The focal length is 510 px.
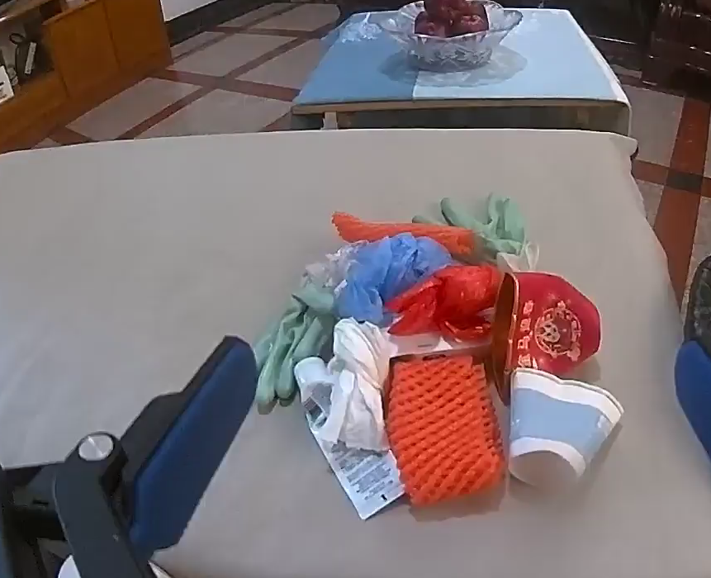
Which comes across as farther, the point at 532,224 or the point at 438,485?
the point at 532,224

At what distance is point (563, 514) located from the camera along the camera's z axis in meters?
0.302

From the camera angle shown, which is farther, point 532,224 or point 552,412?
point 532,224

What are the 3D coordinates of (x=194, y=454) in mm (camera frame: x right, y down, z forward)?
(-33, 33, 93)

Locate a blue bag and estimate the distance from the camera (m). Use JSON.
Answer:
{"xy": [395, 269], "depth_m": 0.403}

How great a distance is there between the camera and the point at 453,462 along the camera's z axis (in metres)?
0.315

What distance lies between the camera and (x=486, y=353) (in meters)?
0.381

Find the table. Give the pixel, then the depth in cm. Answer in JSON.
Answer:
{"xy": [77, 257], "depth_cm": 60.6}

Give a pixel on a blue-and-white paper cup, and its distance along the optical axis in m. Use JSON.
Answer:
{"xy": [560, 434], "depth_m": 0.300}

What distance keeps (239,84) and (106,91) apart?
3.088ft

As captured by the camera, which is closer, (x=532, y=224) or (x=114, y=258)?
(x=532, y=224)

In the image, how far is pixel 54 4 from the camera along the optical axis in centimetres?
223.1

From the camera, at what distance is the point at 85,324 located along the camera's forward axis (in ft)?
1.683

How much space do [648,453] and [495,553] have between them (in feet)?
0.438

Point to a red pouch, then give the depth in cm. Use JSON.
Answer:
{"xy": [552, 327], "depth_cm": 36.9}

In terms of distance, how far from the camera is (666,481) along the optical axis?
0.294 meters

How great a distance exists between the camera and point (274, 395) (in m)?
0.412

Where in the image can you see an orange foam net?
(444, 434)

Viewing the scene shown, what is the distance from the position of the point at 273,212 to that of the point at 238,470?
327mm

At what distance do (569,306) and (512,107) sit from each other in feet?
1.641

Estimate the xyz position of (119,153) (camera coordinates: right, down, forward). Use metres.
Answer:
(-0.427, -0.215, 0.807)

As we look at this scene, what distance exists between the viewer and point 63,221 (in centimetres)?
67.6

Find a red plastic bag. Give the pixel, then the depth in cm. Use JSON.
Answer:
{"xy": [452, 302], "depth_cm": 37.9}
